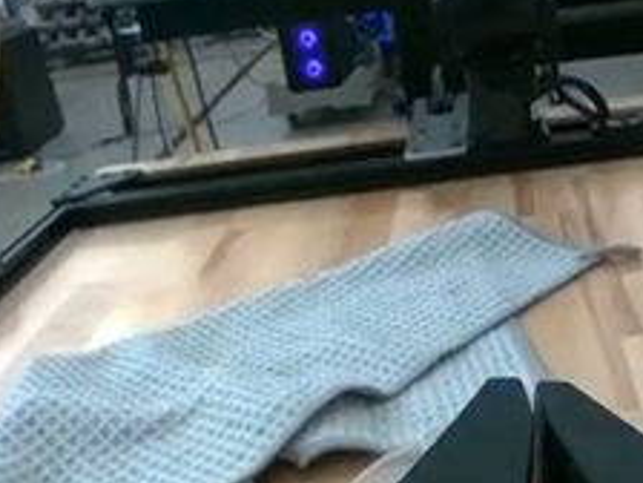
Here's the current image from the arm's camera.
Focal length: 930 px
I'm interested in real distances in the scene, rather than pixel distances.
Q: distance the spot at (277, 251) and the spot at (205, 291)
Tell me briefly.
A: Close to 6.8cm.
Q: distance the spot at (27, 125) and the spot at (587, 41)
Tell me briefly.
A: Close to 337.1cm.
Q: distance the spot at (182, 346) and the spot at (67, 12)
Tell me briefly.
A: Close to 455.4cm.
